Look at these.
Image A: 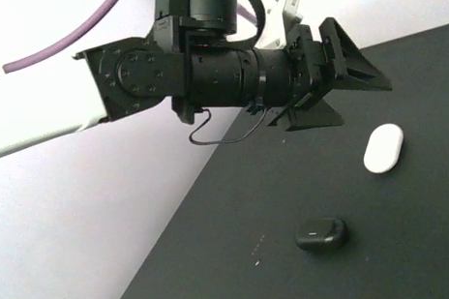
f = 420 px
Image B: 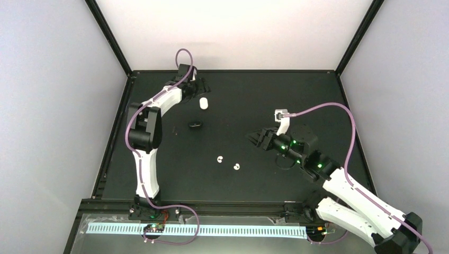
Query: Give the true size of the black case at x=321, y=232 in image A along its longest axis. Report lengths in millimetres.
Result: 60
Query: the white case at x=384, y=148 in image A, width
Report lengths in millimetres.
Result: 40
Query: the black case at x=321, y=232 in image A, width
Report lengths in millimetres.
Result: 39
